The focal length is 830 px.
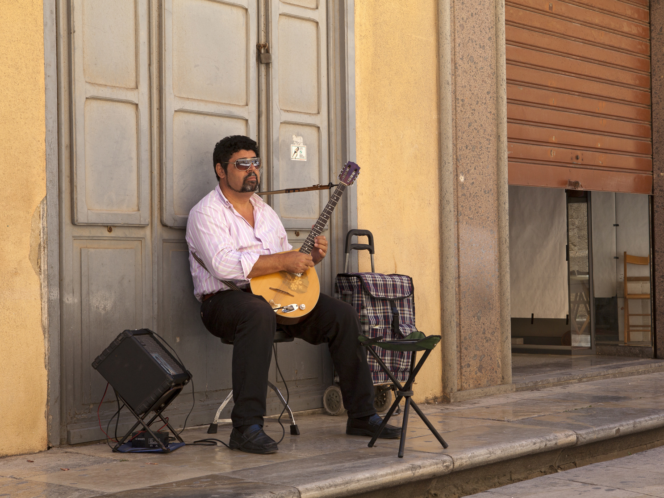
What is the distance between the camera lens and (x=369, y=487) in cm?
352

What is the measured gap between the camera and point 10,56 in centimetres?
398

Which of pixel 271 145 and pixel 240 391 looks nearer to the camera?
pixel 240 391

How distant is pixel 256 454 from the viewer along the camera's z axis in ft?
13.0

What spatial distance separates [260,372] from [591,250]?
20.6 ft

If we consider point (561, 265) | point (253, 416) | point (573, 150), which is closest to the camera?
point (253, 416)

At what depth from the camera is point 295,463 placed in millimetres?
3741

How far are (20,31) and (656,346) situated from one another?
6.80 m

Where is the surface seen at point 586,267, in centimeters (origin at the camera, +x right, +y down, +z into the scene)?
(286, 21, 939)

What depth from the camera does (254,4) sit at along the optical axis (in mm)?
5106

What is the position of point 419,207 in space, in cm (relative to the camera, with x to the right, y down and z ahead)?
(63, -30, 596)

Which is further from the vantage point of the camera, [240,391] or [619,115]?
[619,115]

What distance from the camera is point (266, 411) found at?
494 cm

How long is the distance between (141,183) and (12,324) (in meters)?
1.03

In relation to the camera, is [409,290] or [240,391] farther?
[409,290]

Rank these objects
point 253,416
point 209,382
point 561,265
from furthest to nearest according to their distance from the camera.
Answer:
point 561,265 → point 209,382 → point 253,416

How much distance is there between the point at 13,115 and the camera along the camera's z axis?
13.1 ft

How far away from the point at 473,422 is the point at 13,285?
2.69m

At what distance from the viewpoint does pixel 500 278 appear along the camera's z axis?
21.1 feet

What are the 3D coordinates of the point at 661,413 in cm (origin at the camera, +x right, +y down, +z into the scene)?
(207, 104, 525)

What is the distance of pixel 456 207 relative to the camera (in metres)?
6.15

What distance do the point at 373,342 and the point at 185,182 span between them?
1504 millimetres

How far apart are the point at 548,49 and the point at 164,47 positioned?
12.8 ft
